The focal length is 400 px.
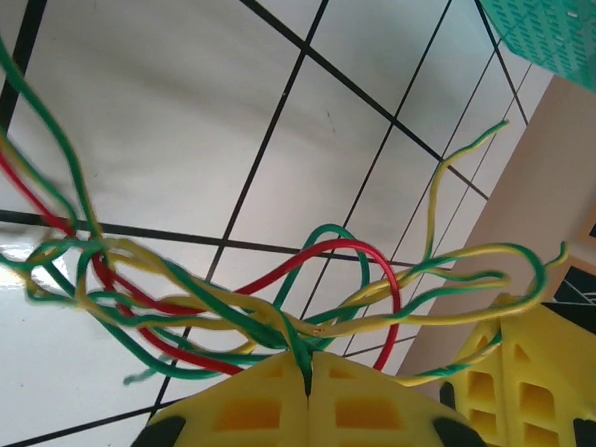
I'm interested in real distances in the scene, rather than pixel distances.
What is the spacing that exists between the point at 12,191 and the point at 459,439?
0.137 metres

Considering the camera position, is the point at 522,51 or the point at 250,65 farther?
the point at 522,51

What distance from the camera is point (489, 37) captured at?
307mm

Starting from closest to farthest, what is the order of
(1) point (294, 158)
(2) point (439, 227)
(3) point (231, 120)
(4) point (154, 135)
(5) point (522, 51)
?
(4) point (154, 135) → (3) point (231, 120) → (1) point (294, 158) → (5) point (522, 51) → (2) point (439, 227)

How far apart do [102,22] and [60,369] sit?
134mm

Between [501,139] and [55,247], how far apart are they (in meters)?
0.438

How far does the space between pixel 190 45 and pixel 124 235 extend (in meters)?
0.077

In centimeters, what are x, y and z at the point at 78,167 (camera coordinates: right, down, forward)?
(-7.4, -1.9, 13.4)

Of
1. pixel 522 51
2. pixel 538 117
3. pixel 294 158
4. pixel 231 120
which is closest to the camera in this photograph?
pixel 231 120

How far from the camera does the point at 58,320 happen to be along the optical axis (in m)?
0.152

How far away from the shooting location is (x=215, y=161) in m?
0.173

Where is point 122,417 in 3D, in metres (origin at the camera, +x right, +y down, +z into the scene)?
(-0.089, 0.098, 0.199)

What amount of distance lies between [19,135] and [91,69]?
0.029 metres

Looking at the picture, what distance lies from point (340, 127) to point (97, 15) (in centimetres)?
13.5

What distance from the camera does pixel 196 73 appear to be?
5.89 inches

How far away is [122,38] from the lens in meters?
0.127

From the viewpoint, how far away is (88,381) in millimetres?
174

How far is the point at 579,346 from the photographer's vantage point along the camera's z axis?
0.406 feet

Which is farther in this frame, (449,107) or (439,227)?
(439,227)

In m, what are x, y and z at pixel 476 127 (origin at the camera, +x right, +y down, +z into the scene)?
(0.167, -0.090, 0.366)

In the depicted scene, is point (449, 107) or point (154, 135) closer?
point (154, 135)

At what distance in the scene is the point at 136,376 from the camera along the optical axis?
19.3 cm

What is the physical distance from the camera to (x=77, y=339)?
16.1cm
